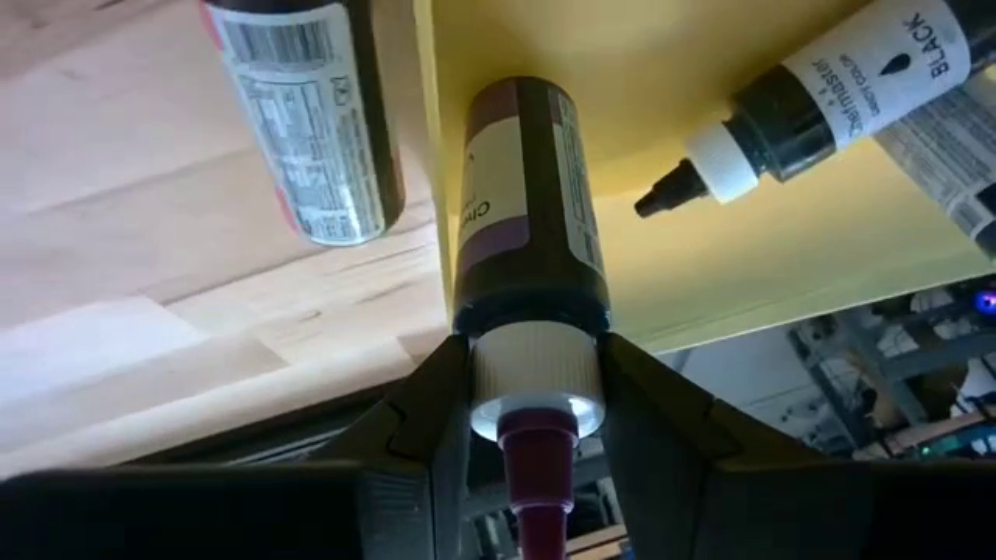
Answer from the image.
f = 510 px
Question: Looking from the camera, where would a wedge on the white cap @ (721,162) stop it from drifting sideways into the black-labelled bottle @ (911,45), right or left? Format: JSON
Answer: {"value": "right"}

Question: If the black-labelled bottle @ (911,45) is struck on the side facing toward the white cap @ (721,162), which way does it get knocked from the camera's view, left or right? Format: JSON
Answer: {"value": "right"}

